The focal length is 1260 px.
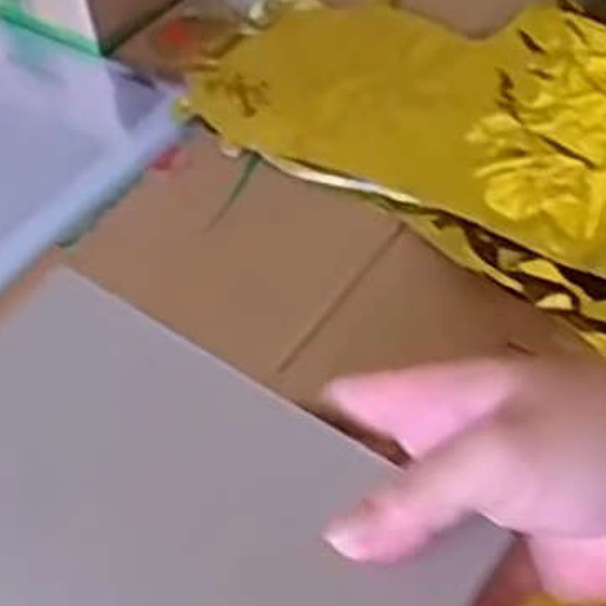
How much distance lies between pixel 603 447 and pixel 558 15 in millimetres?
423

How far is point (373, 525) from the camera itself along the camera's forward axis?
0.348 m

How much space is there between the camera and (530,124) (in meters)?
0.624

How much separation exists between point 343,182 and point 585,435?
0.999ft

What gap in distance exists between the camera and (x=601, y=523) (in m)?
0.339

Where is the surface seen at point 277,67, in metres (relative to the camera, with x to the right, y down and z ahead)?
(-0.013, -0.124, 0.669)

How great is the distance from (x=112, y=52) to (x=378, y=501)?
0.437m

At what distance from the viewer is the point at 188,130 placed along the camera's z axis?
25.84 inches

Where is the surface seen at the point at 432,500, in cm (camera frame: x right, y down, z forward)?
(3.5, 5.4, 34.1)

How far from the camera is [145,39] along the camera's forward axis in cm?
72.1

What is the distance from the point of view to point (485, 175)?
61.1 centimetres

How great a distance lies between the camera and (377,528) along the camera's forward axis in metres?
0.347

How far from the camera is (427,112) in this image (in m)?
0.634

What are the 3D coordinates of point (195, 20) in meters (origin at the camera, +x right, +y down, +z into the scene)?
(-0.060, -0.159, 0.717)

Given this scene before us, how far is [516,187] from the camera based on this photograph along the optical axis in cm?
60.5

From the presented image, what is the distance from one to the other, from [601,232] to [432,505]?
0.278 m
